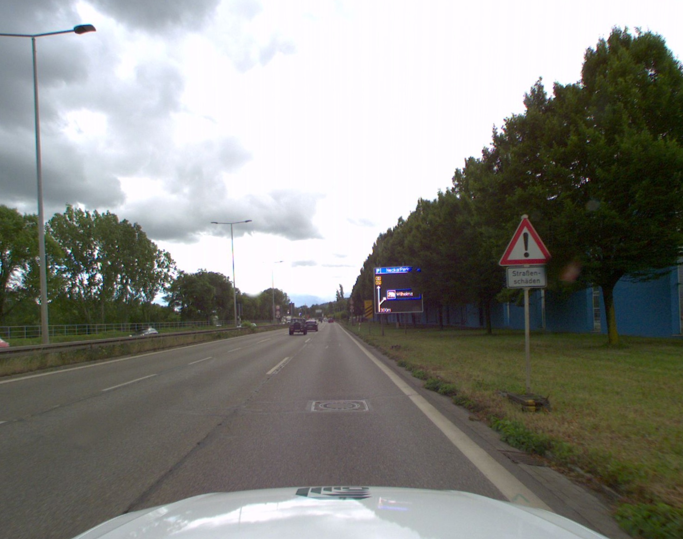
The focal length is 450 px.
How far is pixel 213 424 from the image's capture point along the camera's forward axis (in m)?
6.37

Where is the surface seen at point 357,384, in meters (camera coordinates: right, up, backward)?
(0.35, -2.69, -10.33)

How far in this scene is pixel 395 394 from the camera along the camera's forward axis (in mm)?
8829

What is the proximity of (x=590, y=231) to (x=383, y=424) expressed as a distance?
11406 millimetres

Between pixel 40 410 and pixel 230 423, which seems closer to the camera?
pixel 230 423

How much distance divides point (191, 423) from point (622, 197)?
45.8 ft

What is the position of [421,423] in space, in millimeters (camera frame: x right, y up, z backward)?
(1136, -2190, -6250)

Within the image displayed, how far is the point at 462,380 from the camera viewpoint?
375 inches

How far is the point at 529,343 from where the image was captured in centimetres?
1894

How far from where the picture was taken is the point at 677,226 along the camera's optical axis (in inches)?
560

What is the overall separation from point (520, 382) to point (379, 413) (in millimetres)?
3546

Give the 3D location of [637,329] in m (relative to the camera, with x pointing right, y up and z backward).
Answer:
(14.60, -3.02, -22.53)

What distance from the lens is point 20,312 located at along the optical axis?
47.4 metres

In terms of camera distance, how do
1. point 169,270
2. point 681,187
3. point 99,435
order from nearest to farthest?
1. point 99,435
2. point 681,187
3. point 169,270

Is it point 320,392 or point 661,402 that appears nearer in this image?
point 661,402

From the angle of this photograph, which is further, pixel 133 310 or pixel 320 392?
pixel 133 310

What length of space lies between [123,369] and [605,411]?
12995 mm

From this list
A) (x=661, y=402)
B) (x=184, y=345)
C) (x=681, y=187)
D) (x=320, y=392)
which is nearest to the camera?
(x=661, y=402)

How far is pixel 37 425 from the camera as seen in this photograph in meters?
6.31

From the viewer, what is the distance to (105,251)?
195ft

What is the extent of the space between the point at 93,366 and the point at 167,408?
30.4 ft

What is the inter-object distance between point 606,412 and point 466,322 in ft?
151

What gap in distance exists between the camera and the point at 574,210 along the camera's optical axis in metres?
14.7
